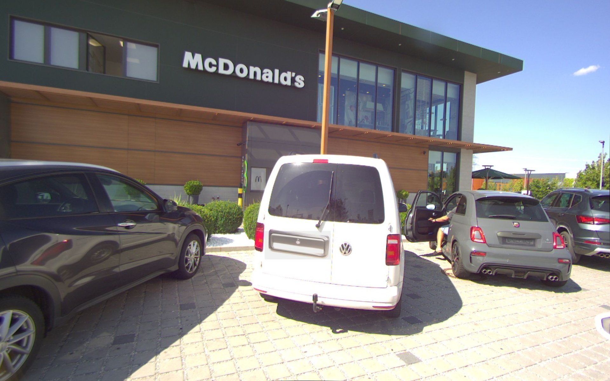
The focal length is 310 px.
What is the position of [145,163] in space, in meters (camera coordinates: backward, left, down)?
(-12.77, 6.61, -1.16)

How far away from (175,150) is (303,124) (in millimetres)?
5763

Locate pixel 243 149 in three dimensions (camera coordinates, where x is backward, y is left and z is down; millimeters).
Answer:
(-13889, 2820, -1853)

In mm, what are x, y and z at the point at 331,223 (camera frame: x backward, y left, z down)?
(-3153, -244, 301)

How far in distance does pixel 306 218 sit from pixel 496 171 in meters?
23.6

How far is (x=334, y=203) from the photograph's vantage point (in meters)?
3.19

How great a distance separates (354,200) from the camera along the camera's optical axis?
3161 mm

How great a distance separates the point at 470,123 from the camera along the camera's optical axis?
20.6m

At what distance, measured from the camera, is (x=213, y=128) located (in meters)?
13.8

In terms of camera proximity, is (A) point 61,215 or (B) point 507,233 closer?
(A) point 61,215

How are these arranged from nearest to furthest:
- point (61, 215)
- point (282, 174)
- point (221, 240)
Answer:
1. point (61, 215)
2. point (282, 174)
3. point (221, 240)

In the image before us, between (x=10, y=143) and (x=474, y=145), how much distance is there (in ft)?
74.7

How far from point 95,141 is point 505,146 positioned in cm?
2203

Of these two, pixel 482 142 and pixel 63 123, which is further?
pixel 482 142

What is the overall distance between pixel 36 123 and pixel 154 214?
36.8 ft

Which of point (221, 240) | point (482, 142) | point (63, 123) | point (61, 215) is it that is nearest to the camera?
point (61, 215)

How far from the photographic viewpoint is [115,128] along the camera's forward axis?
483 inches

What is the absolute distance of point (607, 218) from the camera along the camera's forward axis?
20.2 feet

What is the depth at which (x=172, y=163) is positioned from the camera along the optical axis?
43.3ft

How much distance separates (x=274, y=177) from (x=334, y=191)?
71cm

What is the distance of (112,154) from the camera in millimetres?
12295

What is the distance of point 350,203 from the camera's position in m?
3.14

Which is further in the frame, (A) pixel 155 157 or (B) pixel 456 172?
(B) pixel 456 172
